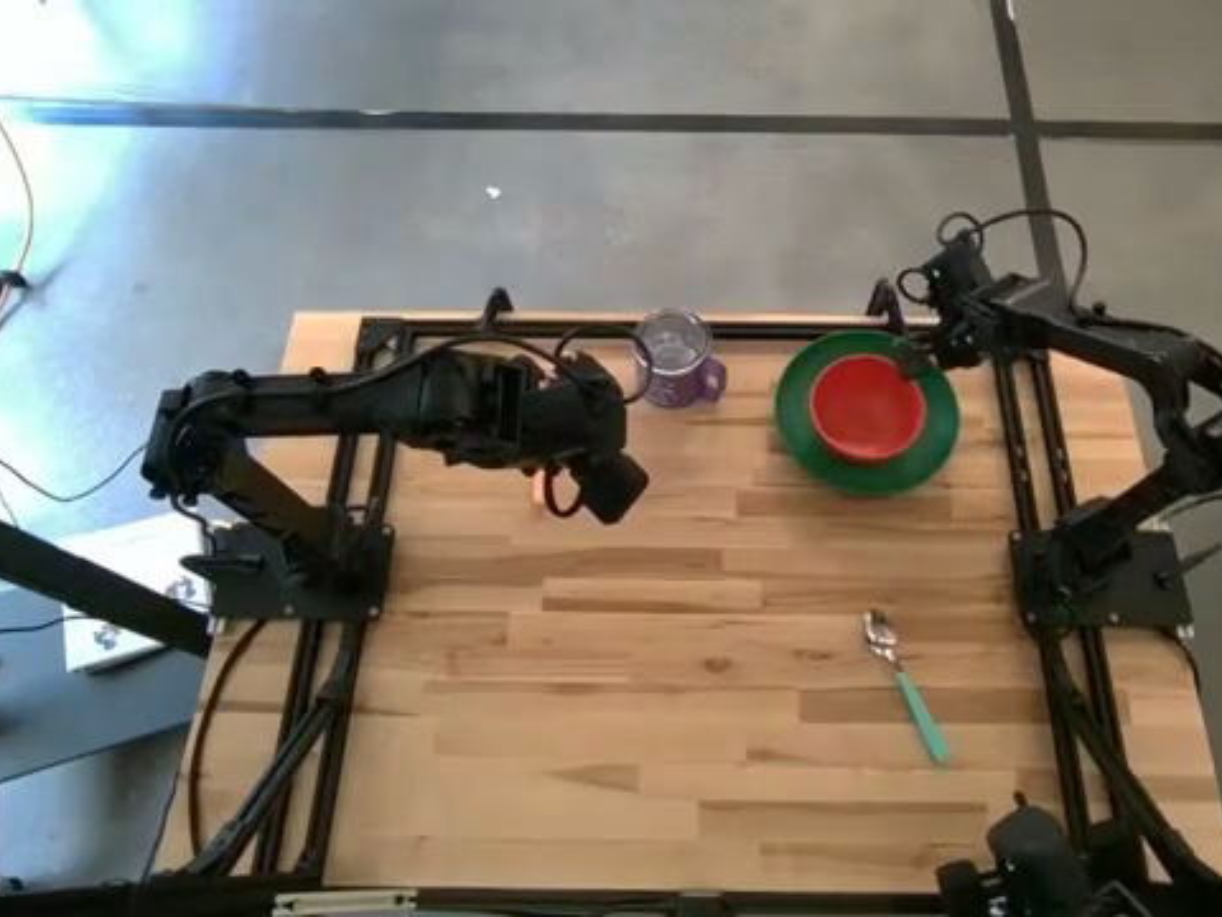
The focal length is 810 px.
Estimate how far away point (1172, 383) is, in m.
0.699
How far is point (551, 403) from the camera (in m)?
0.639
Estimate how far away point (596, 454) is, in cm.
77.4
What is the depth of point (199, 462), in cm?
64.9
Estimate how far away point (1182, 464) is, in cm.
70.7
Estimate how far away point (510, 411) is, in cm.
64.3
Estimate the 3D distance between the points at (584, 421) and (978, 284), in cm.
51.6
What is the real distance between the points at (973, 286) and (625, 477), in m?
0.468
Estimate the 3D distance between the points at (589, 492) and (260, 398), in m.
0.285
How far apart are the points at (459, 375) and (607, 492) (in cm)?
19.3
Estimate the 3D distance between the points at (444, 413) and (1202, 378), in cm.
65.7
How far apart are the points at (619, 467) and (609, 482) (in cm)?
1.7
